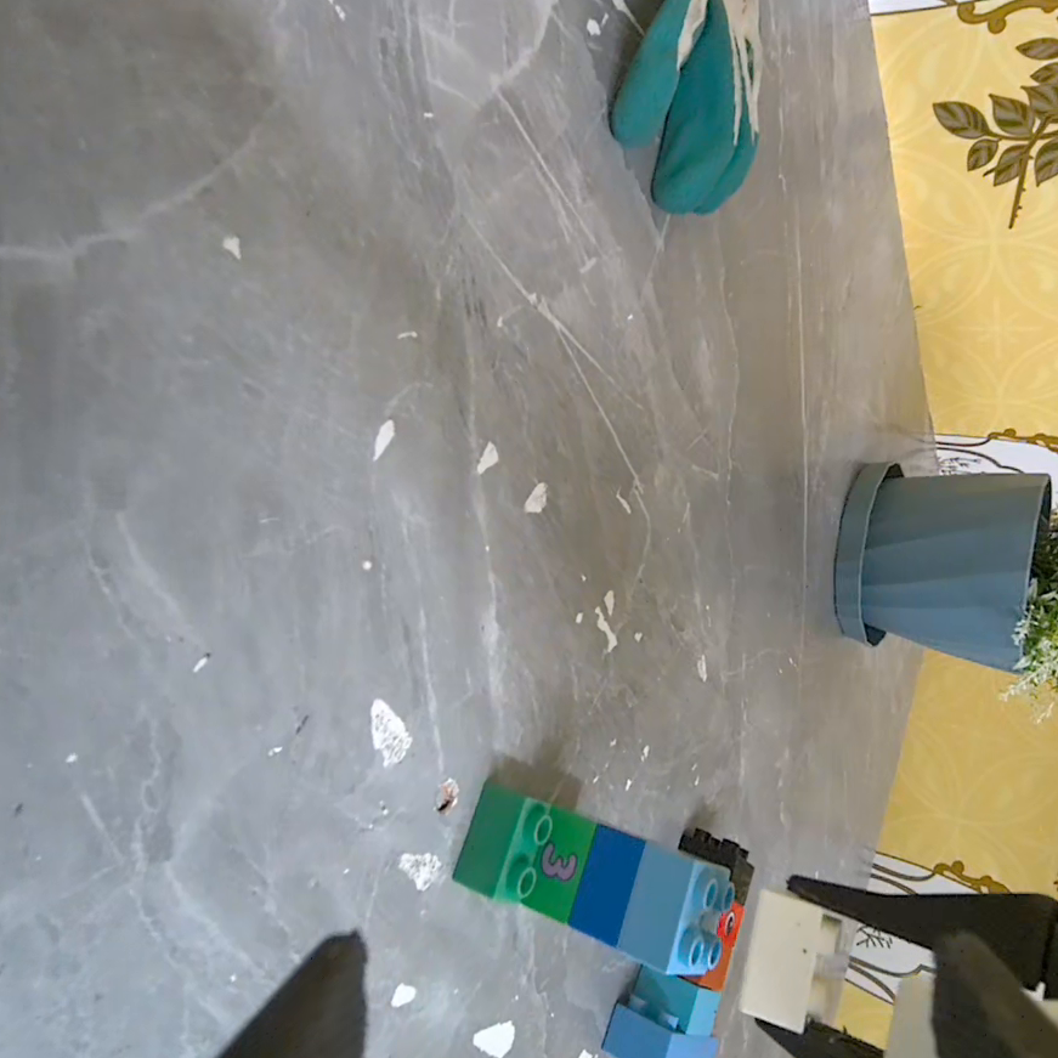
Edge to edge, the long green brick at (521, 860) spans 4.0 cm.
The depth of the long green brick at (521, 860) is 26.8 cm.
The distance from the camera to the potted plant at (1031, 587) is 53.5 cm.
